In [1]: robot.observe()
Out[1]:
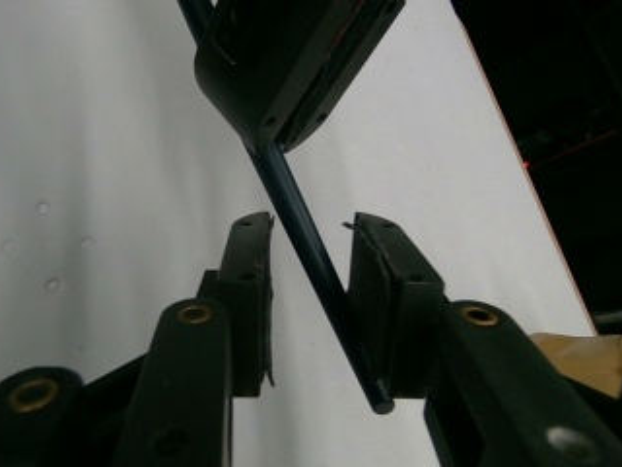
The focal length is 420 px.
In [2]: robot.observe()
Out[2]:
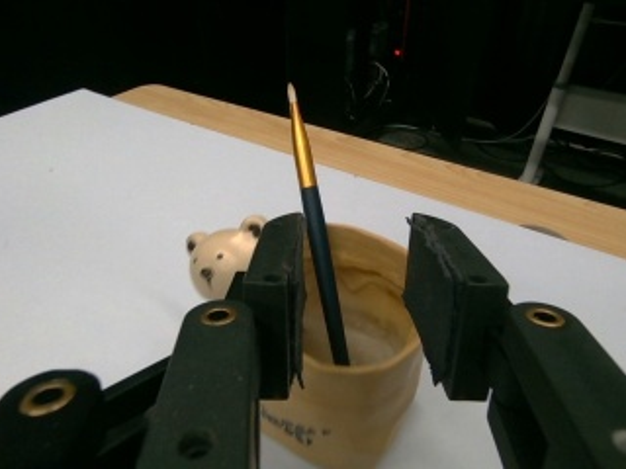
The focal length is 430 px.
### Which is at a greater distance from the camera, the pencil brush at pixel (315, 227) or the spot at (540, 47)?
The spot at (540, 47).

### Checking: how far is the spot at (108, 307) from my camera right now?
Roughly 252 millimeters.

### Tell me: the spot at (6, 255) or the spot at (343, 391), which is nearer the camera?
The spot at (343, 391).

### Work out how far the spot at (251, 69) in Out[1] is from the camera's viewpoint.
Roughly 78 millimeters.

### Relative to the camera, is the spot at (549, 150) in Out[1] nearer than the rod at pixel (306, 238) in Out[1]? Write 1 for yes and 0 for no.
0

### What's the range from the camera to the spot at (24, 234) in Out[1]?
Roughly 102 millimeters.

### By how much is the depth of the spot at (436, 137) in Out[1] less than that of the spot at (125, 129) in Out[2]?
128 millimeters.

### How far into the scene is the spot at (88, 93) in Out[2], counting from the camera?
Roughly 529 millimeters.

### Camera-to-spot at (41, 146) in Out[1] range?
Roughly 113 millimeters.

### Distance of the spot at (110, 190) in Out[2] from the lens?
Roughly 354 millimeters.

